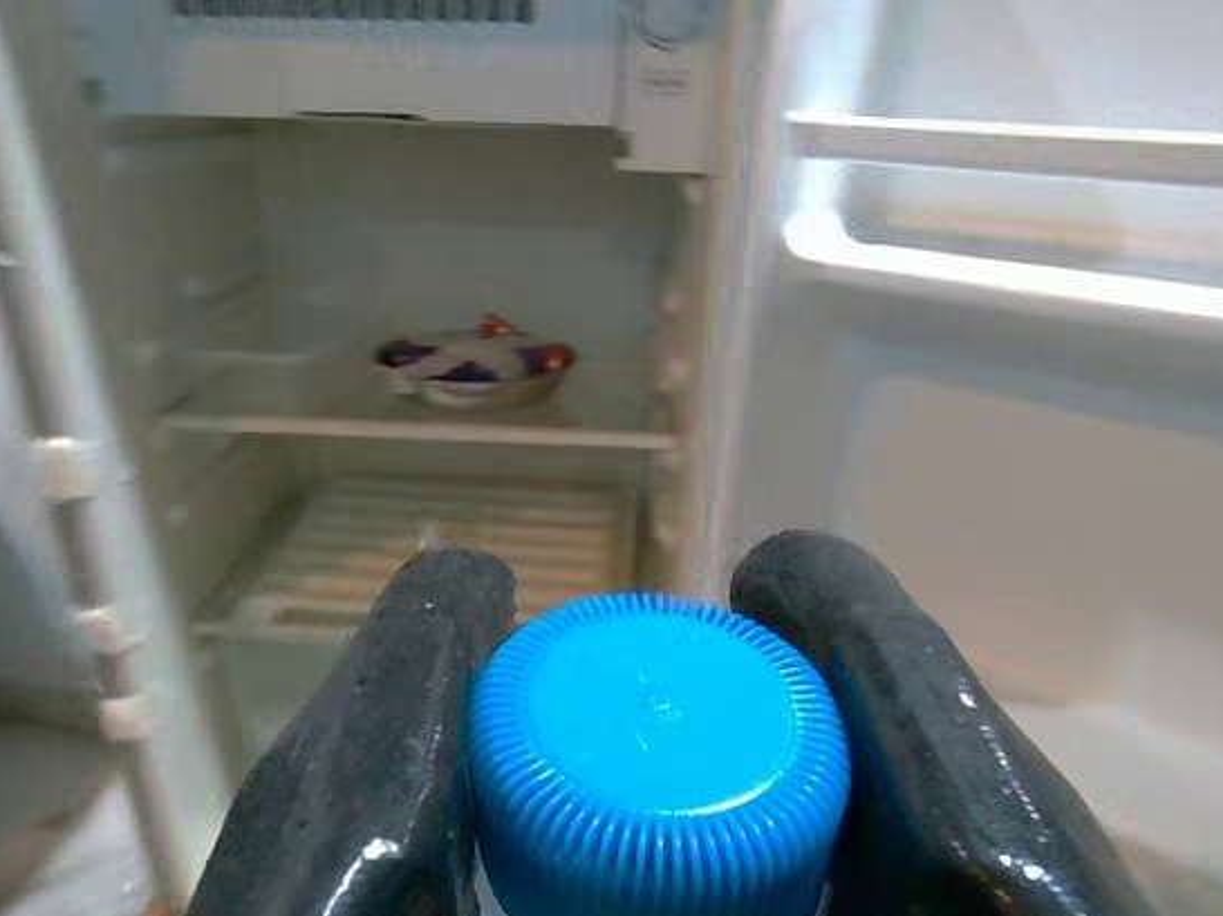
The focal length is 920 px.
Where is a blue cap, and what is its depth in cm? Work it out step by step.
Position in the image: (661, 755)
Edge pixels: (473, 793), (845, 793)
Apparent size = 845 - 473 = 372 px
Real size ≈ 2.7 cm
Depth = focal length × real size / apparent size = 920 × 2.7 / 372 = 6.7 cm
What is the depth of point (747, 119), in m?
0.362
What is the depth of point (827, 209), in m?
0.350
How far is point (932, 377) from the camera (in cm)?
40.6
